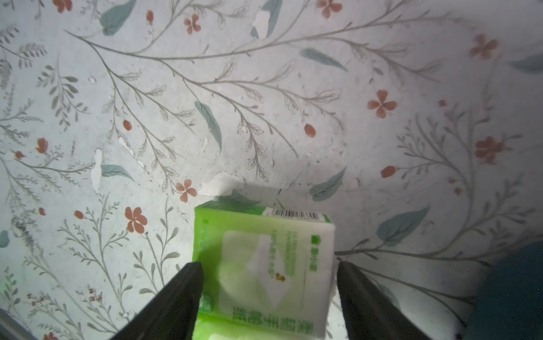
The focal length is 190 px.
(1) Please state the horizontal and vertical adjustment that aligns the gripper's axis with the green-and-white pack @ (264, 250). (in millimeters)
Solution: 3 millimetres to the left; 12 millimetres up
